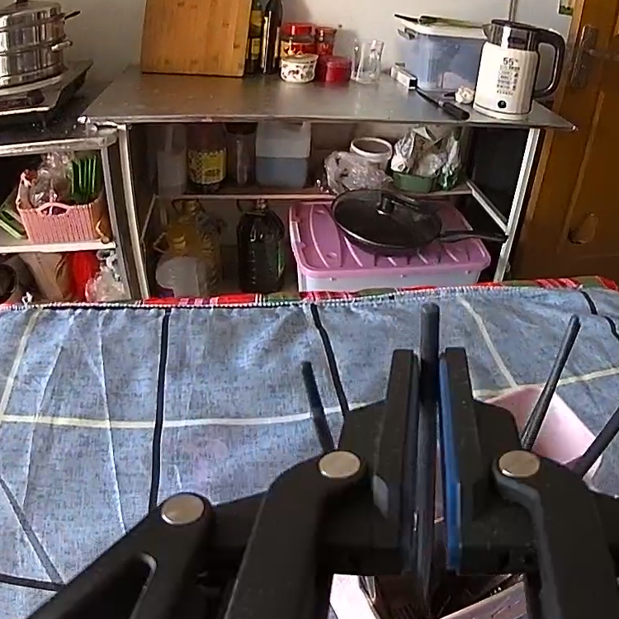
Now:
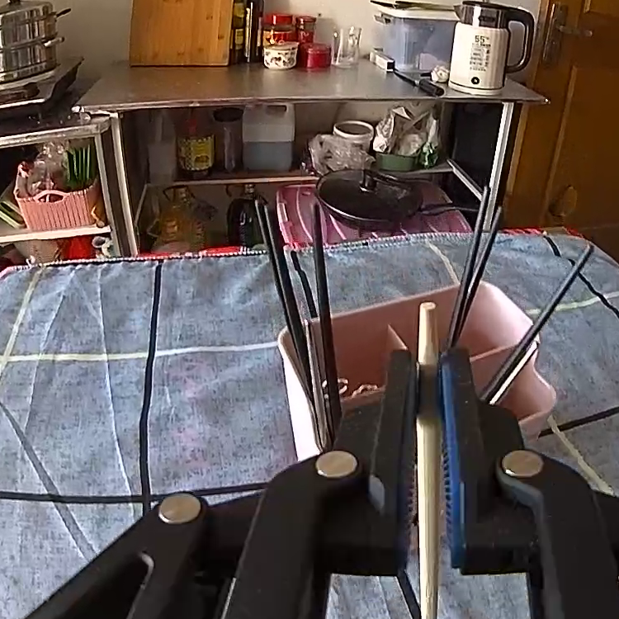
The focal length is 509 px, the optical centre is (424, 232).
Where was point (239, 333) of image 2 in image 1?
[256, 403]
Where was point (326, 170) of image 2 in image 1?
[342, 189]
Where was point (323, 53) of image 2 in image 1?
[343, 67]
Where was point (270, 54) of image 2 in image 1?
[287, 66]
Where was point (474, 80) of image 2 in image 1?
[501, 104]
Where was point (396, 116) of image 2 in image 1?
[416, 136]
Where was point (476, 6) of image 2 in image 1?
[505, 26]
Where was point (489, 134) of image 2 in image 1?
[510, 158]
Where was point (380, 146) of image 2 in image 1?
[398, 166]
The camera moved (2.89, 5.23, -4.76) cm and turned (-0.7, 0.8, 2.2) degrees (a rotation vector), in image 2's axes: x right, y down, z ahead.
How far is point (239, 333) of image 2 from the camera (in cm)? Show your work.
In image 1: (256, 403)
Lens distortion: too large to triangulate
Estimated depth ≈ 44.7 cm
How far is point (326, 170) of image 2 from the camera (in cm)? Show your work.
In image 1: (342, 189)
Lens distortion: small
Without the rotation = (342, 189) rotated by (0.7, -0.8, -2.2) degrees = (333, 186)
Shift in y = 186 − 170 = 16 px
Pixels from centre = 186 − 232 = -46 px
Depth = (focal length × move down − pixels from centre × move ahead) / shift = (509 × 5.23 − (-46) × (-4.76)) / 16 = (2662.07 − 218.96) / 16 = 2443.11 / 16 = 152.7 cm
